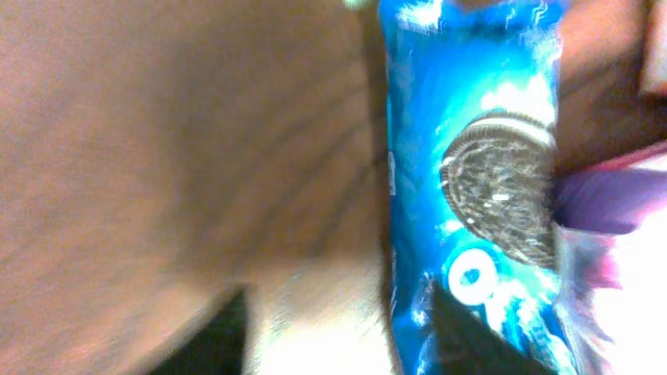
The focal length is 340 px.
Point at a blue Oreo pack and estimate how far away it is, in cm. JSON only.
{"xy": [473, 58], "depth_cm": 11.1}
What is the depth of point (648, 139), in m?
0.139
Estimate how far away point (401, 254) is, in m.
0.121
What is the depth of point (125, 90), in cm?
12.2
